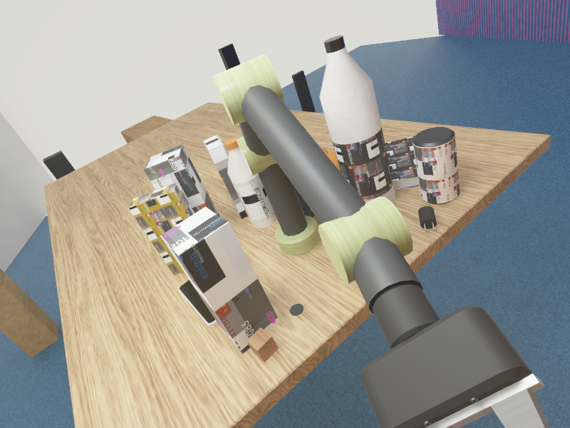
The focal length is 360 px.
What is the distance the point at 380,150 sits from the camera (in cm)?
61.2

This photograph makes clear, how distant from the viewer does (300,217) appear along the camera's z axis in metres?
0.637

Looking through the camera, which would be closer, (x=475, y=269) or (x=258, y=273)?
(x=258, y=273)

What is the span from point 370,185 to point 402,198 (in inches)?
3.75

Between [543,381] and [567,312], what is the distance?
311 millimetres

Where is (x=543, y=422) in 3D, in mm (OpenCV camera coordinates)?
(147, 119, 204)

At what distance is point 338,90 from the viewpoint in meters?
0.554

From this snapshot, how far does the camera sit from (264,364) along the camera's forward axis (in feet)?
1.597

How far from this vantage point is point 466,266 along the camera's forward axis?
165.0 centimetres

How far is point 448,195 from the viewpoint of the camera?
0.621 m

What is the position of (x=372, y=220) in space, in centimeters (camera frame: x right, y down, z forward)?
(8.0, 0.6, 32.8)

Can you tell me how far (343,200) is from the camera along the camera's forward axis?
13.66 inches

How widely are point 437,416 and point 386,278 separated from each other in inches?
3.94

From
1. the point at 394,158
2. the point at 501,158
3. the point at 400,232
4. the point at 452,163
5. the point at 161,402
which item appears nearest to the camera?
the point at 400,232

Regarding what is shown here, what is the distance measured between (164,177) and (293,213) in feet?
0.831

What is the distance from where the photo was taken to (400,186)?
0.714m

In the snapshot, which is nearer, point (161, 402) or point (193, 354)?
point (161, 402)
